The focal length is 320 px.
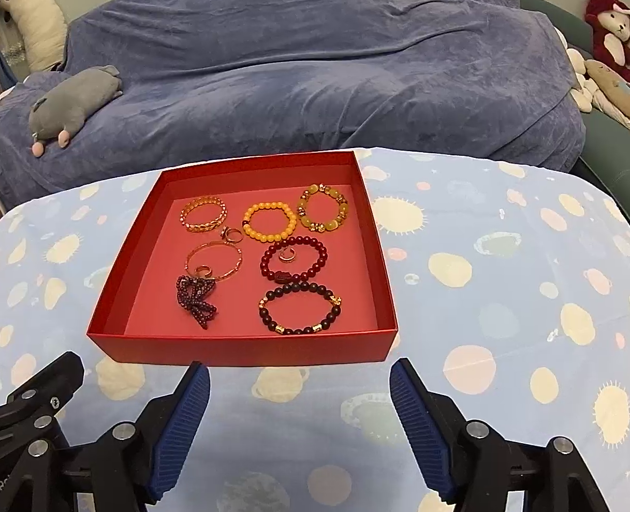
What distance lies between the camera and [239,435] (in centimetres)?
20.3

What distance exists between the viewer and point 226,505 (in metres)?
0.166

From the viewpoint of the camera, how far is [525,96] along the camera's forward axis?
2.649 ft

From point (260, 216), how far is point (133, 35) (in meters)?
1.312

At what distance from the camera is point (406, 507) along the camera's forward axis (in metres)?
0.162

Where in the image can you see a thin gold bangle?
(215, 261)

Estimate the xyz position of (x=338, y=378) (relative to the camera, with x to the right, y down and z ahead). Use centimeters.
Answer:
(1.9, 9.3, 23.2)

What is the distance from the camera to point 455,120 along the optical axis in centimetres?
79.9

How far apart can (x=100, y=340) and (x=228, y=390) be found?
0.374 ft

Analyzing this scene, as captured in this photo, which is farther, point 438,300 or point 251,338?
point 438,300

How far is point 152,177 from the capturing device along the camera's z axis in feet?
1.483

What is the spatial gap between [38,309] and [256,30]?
1141mm

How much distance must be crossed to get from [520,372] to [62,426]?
1.358 feet

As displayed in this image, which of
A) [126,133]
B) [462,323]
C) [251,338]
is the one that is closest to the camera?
[251,338]

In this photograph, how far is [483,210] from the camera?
14.44 inches

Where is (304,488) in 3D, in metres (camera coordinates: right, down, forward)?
(-0.006, 0.156, 0.176)

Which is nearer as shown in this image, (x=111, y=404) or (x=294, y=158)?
(x=111, y=404)

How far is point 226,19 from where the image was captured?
0.942 m
